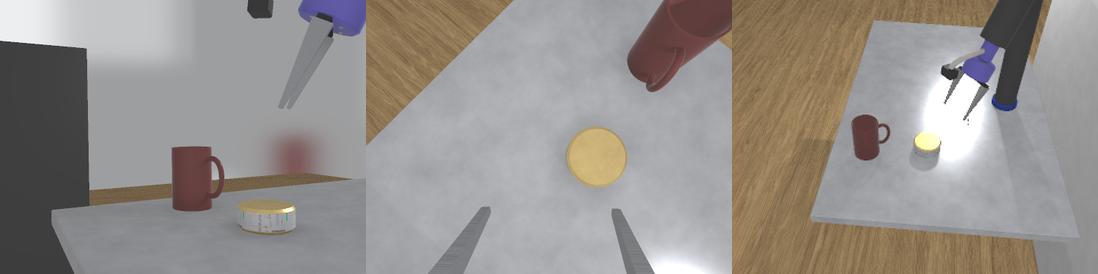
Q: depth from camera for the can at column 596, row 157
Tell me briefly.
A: Roughly 258 millimeters from the viewpoint.
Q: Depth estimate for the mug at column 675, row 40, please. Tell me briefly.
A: 202 millimeters from the camera.
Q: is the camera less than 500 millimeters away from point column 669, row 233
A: Yes.
